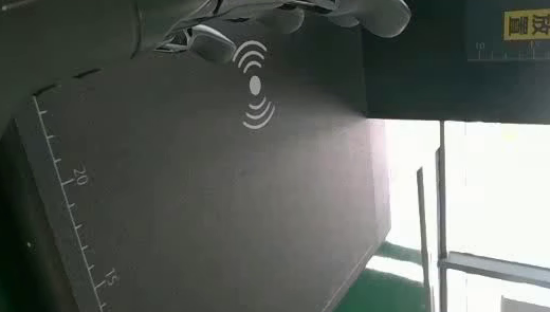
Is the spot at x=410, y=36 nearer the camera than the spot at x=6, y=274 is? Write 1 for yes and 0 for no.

0

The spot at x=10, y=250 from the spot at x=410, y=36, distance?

0.34 m.

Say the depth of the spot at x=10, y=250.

0.19 m.

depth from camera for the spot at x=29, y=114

0.18 m.

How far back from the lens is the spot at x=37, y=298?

0.20 m.

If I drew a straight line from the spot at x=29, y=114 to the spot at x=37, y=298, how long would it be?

0.08 m.

